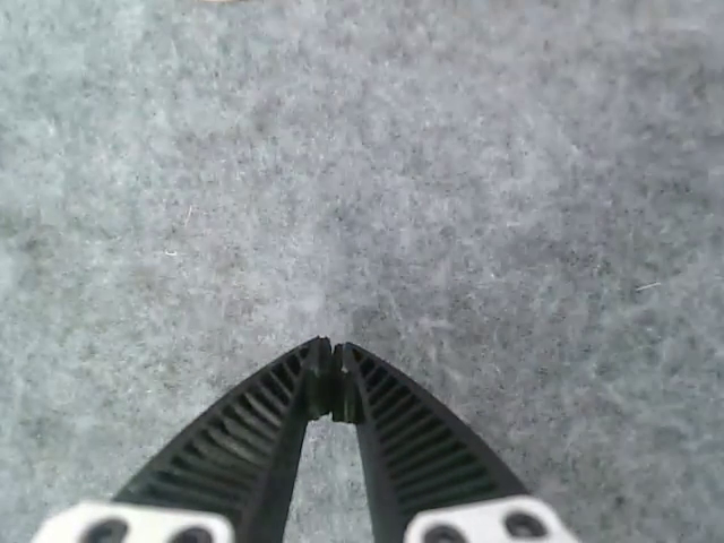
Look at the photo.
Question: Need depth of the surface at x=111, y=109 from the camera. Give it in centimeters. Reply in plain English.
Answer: Measured from the camera, the surface at x=111, y=109 is 16.0 centimeters away.

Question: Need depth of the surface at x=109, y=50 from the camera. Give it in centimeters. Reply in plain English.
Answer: Measured from the camera, the surface at x=109, y=50 is 16.3 centimeters away.

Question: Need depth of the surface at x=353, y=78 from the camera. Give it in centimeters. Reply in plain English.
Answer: Measured from the camera, the surface at x=353, y=78 is 15.2 centimeters away.

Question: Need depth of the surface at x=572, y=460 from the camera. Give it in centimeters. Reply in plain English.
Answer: Measured from the camera, the surface at x=572, y=460 is 13.1 centimeters away.

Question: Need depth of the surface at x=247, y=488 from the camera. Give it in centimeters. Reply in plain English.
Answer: Measured from the camera, the surface at x=247, y=488 is 8.5 centimeters away.

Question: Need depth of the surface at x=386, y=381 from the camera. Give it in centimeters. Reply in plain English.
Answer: Measured from the camera, the surface at x=386, y=381 is 11.3 centimeters away.

